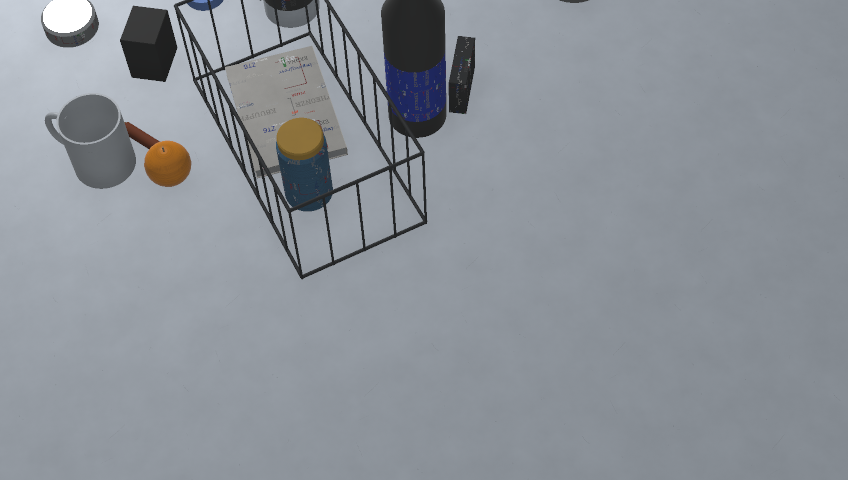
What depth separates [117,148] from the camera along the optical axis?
2.02 meters

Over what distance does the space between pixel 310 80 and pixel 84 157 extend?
36.3cm

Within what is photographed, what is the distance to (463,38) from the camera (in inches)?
83.24

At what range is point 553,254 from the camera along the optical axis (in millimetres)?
1996

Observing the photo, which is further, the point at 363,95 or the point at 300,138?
the point at 363,95

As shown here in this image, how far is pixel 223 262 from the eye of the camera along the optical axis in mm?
2001

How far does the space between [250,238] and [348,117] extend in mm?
253

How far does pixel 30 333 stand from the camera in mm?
1948

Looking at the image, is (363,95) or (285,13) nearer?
(363,95)

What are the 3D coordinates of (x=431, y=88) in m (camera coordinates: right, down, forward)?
(0.011, -0.217, 2.018)

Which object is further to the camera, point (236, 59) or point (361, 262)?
point (236, 59)

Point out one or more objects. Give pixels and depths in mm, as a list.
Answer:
- can [69,22]: 2199 mm
- book [281,100]: 2128 mm

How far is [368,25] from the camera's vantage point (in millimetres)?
2227

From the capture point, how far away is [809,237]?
200.1 centimetres

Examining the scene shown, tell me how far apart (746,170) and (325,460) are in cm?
75.1

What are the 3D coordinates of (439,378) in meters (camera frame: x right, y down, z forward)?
(0.021, 0.187, 1.897)

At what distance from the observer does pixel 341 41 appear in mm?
2211

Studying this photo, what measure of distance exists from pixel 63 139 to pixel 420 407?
25.00 inches
